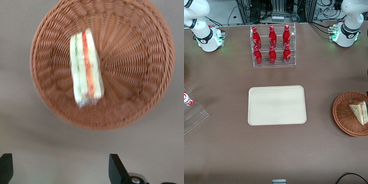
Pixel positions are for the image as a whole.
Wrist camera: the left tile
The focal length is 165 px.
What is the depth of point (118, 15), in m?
0.332
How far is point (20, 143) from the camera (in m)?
0.533
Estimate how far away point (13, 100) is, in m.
0.470
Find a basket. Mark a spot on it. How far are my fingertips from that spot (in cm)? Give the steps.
Where the fingertips would meet: at (62, 156), depth ≈ 16.3 cm
Basket: at (141, 63), depth ≈ 36.2 cm
Ahead = object depth − fingertip depth = 36.2 − 16.3 = 19.9 cm
Right of the fingertips ≈ 16.0 cm
Down from the fingertips ≈ -14.1 cm
Total distance = √(ahead² + right² + down²) = √(19.9² + 16.0² + (-14.1)²) = 29.2 cm
